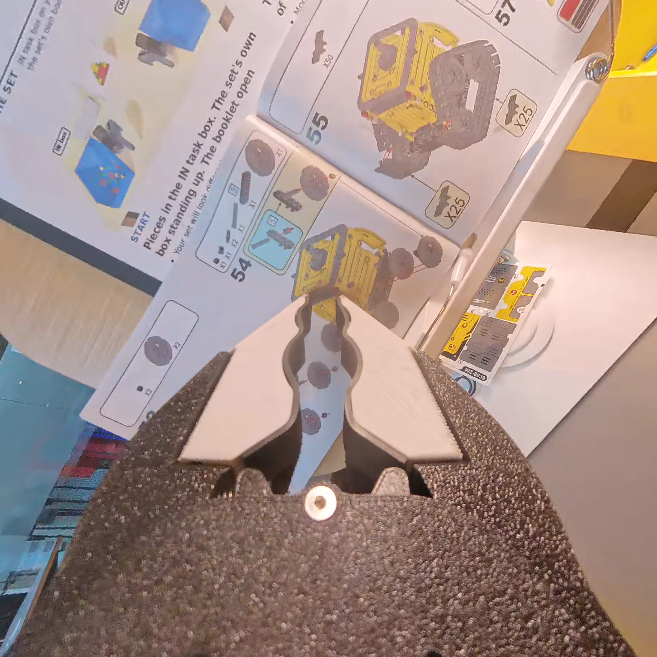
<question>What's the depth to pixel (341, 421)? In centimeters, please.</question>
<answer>16 cm</answer>
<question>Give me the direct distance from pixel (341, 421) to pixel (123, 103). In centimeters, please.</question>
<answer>20 cm</answer>
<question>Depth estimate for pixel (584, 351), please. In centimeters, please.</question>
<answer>22 cm</answer>
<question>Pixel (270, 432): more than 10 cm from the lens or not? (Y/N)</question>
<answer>N</answer>
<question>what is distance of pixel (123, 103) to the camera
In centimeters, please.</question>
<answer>13 cm</answer>
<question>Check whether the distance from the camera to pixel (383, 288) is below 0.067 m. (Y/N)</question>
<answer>N</answer>
